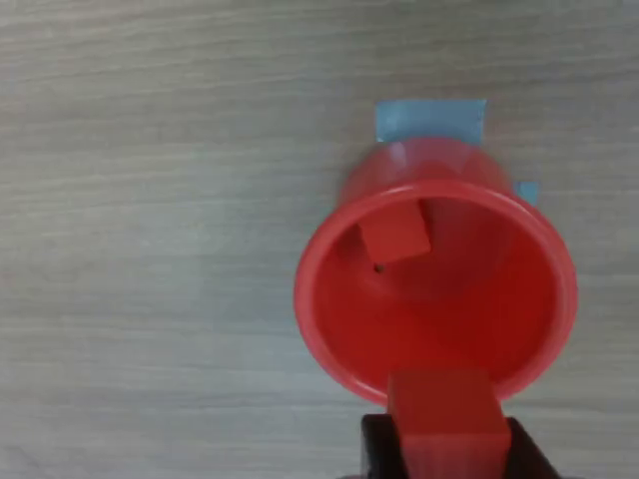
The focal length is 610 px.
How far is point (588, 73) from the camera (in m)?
0.239
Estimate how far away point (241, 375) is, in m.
0.330
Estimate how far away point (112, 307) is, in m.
0.319
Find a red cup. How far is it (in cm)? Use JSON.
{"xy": [433, 269], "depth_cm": 27.8}
